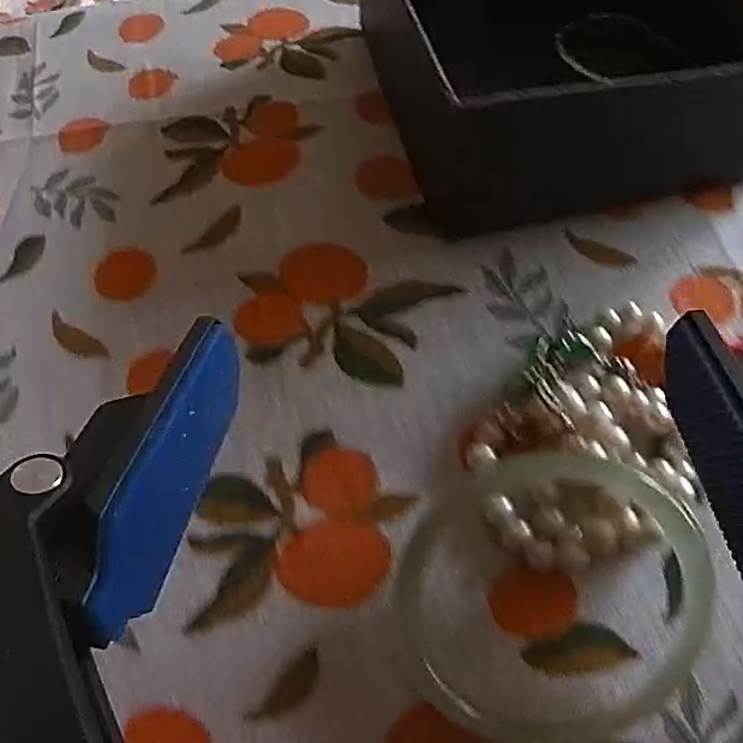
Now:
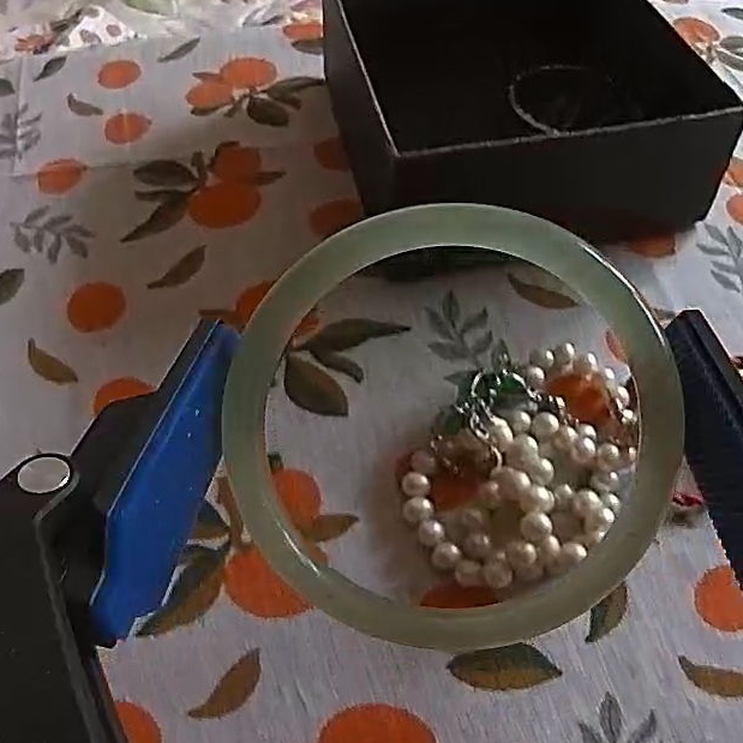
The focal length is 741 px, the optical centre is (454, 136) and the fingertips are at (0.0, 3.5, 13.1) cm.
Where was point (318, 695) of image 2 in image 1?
[383, 690]
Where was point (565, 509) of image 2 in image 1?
[640, 481]
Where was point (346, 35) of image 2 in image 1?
out of view
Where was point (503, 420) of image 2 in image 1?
[571, 386]
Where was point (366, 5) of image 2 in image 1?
out of view
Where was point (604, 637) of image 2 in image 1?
[682, 616]
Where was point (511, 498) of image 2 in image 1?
[585, 470]
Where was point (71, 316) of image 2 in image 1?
[98, 285]
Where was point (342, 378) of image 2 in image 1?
[396, 345]
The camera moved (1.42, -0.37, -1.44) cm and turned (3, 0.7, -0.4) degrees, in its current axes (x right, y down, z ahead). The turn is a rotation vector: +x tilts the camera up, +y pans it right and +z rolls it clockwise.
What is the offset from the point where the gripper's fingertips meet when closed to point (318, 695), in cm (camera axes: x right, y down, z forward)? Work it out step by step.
Same point in image 1: (383, 690)
Lens distortion: too large to triangulate
Estimated depth ≈ 13.7 cm
Right of the camera ≈ -3.2 cm
Down from the camera ≈ 13.3 cm
From the fingertips = (right, down, depth) - fingertips = (-3.2, 13.3, 13.7) - (0.0, 3.5, 13.1) = (-3.2, 9.8, 0.6) cm
Would the fingertips close on that exact spot? no
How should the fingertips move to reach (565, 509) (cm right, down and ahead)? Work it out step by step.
Same point in image 1: (640, 481)
Lens distortion: too large to triangulate
Estimated depth ≈ 17.6 cm
Right of the camera ≈ 2.9 cm
Down from the camera ≈ 9.8 cm
From the fingertips = (right, down, depth) - fingertips = (2.9, 9.8, 17.6) - (0.0, 3.5, 13.1) = (2.9, 6.3, 4.5) cm
Would the fingertips close on that exact spot? no
